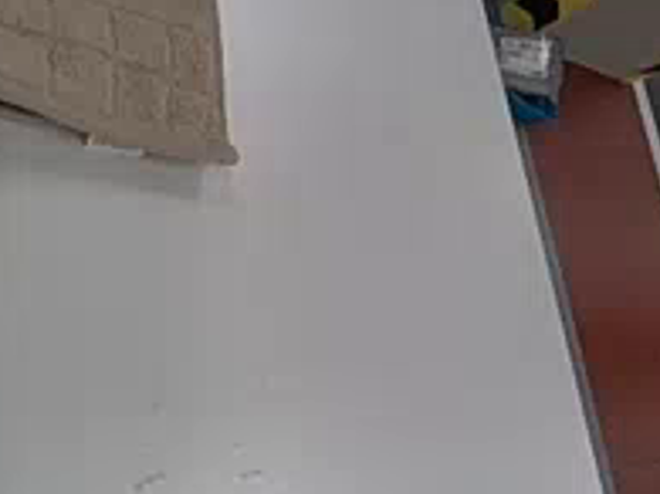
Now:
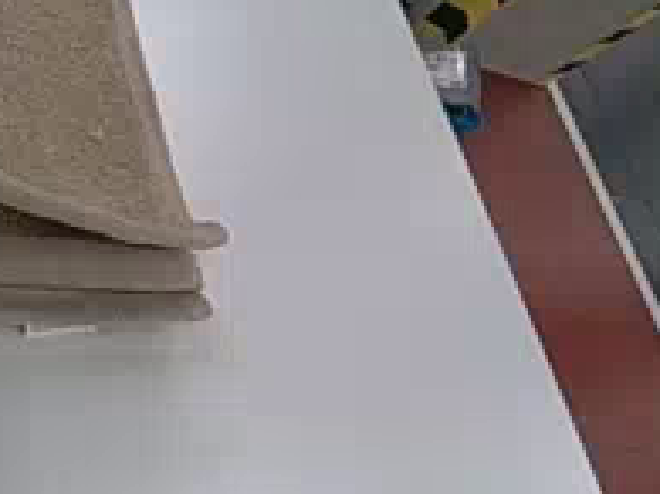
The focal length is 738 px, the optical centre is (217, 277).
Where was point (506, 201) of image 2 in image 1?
[569, 197]
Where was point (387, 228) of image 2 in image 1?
[437, 224]
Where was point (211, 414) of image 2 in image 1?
[264, 365]
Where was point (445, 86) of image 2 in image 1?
[524, 74]
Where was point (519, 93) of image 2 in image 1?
[601, 88]
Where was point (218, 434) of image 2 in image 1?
[267, 382]
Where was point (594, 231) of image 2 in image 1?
[656, 239]
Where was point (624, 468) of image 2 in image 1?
[647, 477]
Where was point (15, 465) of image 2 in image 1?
[108, 383]
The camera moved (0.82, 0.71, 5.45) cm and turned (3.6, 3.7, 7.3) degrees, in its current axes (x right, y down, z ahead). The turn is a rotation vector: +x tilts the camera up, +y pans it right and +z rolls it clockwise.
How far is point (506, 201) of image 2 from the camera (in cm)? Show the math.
In image 1: (569, 197)
Lens distortion: small
Without the rotation = (569, 197) rotated by (-3.6, -3.7, -7.3) degrees = (501, 206)
Disparity in x = 501 - 506 = -5 px, too small to triangulate
Depth ≈ 233.4 cm
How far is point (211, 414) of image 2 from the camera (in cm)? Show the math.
In image 1: (264, 365)
Lens distortion: small
Without the rotation = (264, 365) rotated by (-3.6, -3.7, -7.3) degrees = (230, 408)
Disparity in x = 230 - 211 = 19 px
Pixels from centre = 230 - 217 = 13 px
Depth = (focal length · move right - pixels from centre · move ahead) / disparity = (738 · 0.82 - 13 · 5.45) / 19 = (605.16 - 70.85) / 19 = 534.31 / 19 = 28.1 cm
